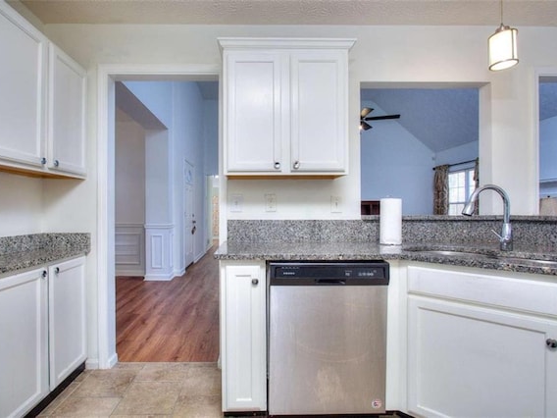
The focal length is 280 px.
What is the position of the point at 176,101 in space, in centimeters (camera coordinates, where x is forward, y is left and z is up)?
(468, 174, 182)

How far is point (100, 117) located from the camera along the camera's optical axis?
6.30ft

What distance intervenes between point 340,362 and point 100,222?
1.78 metres

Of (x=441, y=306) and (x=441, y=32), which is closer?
(x=441, y=306)

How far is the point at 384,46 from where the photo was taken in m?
2.05

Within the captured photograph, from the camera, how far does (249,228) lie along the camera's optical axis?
77.6 inches

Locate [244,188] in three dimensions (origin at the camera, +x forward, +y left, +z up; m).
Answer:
(2.00, 0.25, 0.14)

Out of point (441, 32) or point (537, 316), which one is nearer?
point (537, 316)

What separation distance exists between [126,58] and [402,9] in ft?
6.27

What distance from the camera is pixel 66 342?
166 cm

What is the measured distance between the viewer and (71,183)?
1.93 metres

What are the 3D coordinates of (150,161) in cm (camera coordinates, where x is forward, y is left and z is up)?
(434, 202, 75)

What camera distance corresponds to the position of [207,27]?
1.97 m

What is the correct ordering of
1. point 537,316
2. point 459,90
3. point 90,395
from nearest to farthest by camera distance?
point 537,316, point 90,395, point 459,90

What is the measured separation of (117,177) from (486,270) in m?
4.97

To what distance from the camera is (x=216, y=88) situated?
640cm

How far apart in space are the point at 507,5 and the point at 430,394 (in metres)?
2.40

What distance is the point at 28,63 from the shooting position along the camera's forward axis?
1.43 meters

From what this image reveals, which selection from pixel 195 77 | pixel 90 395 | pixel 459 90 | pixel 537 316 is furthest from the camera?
pixel 459 90

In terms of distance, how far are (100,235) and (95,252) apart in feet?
0.40

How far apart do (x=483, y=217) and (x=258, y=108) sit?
171cm

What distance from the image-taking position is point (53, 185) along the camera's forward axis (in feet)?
6.30

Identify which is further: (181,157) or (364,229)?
(181,157)
